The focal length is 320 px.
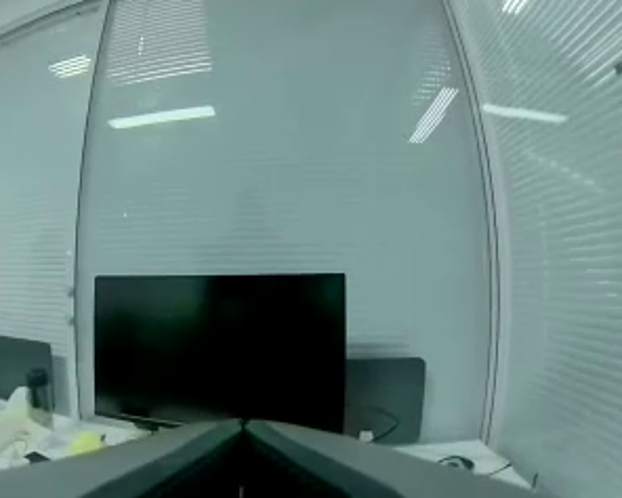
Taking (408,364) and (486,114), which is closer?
(408,364)

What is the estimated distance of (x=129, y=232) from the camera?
85.1cm

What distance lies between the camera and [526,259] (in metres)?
0.77

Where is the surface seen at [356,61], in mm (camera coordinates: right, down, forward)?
(160, -586, 946)

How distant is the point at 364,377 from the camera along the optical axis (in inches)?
31.17

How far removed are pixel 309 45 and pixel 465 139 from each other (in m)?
0.56

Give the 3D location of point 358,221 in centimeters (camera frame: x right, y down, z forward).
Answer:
(13.1, -7.5, 88.6)

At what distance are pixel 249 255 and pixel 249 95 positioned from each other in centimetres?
49.6

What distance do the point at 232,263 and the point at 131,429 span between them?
58.8 cm

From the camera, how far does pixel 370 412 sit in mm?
781

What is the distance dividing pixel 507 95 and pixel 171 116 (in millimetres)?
978

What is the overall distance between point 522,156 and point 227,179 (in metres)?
0.80

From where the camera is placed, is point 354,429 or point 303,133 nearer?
point 354,429

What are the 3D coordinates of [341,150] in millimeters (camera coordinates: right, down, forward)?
(92, -282, 908)

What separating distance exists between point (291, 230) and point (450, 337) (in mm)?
536

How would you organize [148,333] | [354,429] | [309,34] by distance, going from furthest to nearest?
[309,34] > [354,429] > [148,333]

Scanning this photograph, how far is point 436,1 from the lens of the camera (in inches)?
39.34

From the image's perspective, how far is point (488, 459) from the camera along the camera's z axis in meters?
0.69

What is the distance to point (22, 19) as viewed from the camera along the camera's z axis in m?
0.90

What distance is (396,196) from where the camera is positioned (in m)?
0.90

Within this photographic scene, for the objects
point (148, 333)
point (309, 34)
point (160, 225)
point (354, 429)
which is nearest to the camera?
point (148, 333)

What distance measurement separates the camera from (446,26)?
0.98 meters

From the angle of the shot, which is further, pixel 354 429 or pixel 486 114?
pixel 486 114
